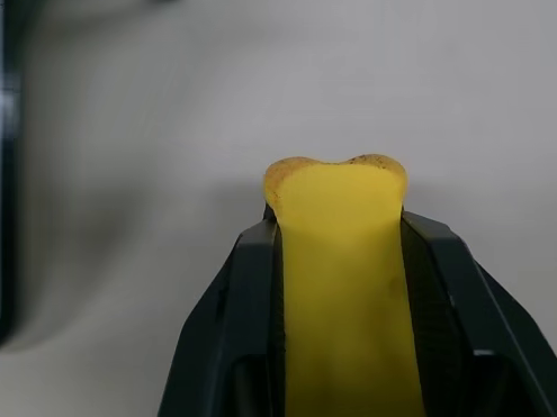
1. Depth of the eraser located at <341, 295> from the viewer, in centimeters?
Approximately 9 centimeters
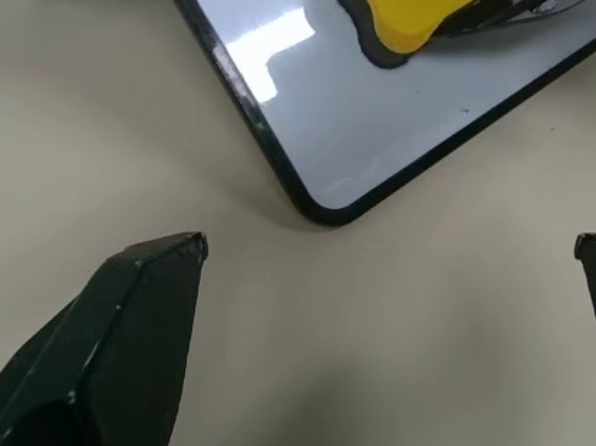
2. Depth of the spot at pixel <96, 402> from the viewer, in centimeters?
Approximately 6 centimeters
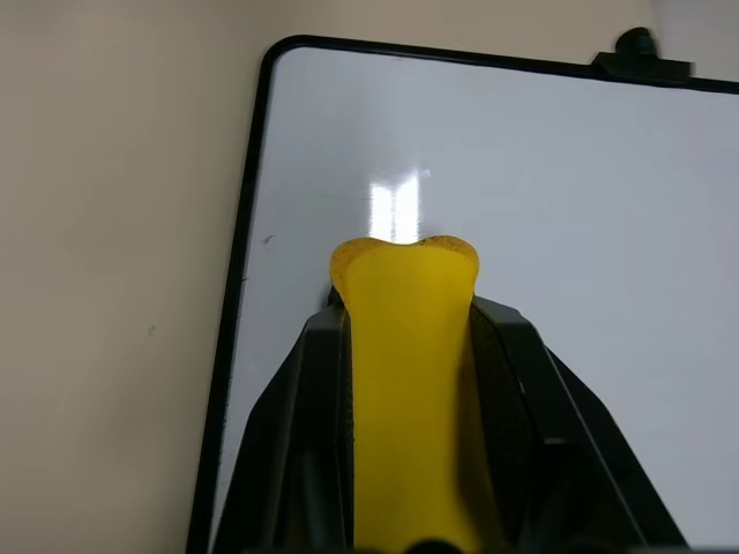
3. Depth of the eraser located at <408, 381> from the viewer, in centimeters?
Approximately 9 centimeters
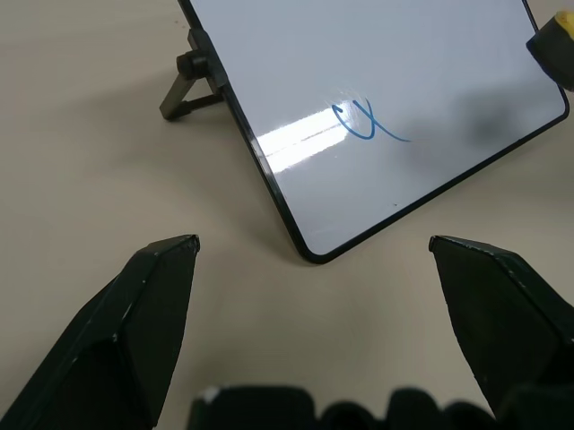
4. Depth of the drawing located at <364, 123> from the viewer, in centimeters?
Approximately 22 centimeters
